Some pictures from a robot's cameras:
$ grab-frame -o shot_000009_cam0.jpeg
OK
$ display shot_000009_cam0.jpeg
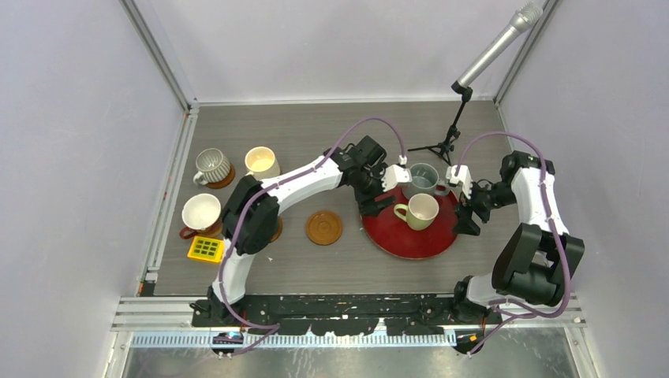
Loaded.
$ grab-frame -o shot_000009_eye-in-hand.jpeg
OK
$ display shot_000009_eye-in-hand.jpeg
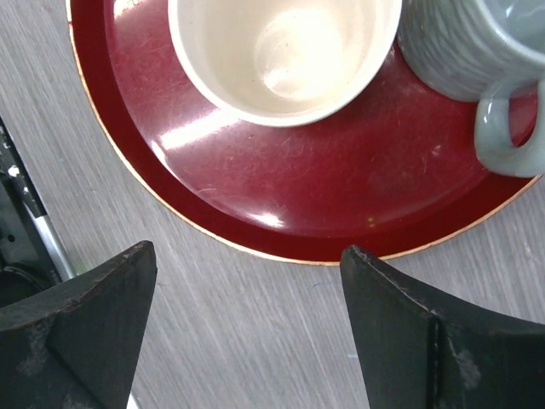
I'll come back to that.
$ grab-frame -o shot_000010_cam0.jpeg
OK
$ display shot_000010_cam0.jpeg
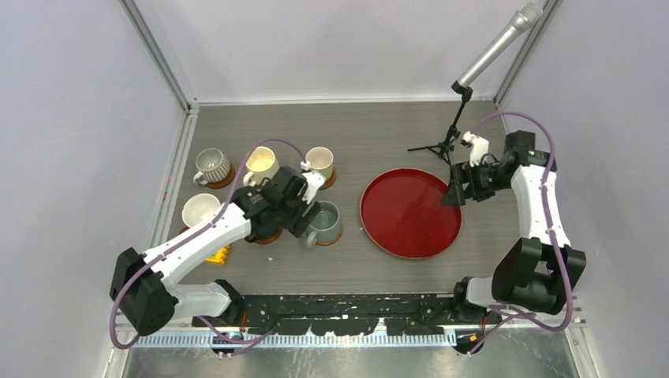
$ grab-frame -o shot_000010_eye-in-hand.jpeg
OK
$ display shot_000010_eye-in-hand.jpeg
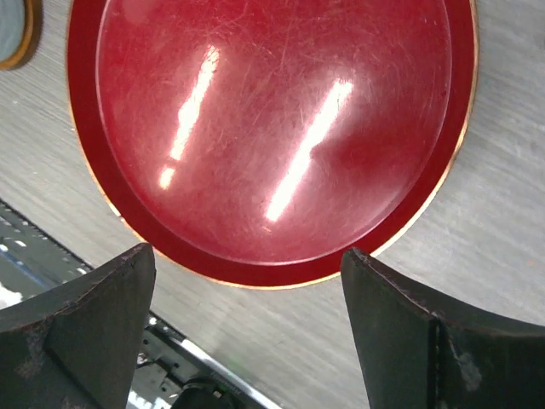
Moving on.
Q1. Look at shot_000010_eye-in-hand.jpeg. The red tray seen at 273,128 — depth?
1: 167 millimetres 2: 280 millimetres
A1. 2

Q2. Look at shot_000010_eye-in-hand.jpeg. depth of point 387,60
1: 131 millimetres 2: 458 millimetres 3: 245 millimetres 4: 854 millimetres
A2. 3

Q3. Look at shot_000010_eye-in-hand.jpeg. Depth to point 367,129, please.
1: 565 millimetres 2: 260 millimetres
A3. 2

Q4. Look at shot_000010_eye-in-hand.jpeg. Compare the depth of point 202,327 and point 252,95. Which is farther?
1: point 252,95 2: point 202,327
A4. 2

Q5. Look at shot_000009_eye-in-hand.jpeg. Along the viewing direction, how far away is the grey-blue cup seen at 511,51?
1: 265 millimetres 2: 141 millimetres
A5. 2

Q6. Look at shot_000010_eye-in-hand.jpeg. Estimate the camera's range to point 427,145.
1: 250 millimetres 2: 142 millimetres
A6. 1

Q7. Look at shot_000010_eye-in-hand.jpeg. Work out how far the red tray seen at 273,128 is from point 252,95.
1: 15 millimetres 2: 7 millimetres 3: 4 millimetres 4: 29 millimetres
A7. 4

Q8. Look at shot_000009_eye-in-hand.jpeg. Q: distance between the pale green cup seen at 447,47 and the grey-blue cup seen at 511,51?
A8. 33 millimetres.

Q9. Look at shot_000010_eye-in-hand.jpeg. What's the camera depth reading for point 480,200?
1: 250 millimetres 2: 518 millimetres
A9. 1

